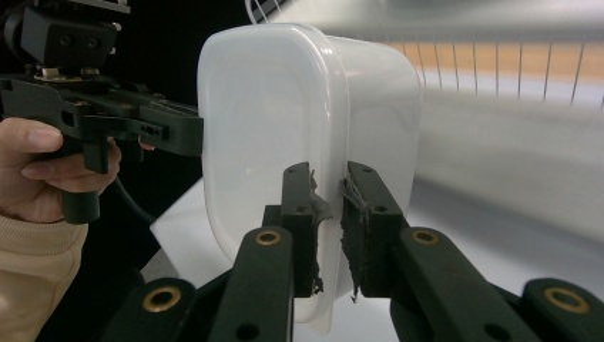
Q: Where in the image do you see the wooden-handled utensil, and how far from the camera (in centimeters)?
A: I can't tell, because I don't see any wooden-handled utensil.
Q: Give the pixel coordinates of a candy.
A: I'd need a view that shows the candy, and this one doesn't.
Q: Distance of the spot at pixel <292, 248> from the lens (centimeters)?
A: About 6.7 centimeters
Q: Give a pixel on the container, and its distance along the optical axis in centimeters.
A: <285, 128>, 14.1 centimeters
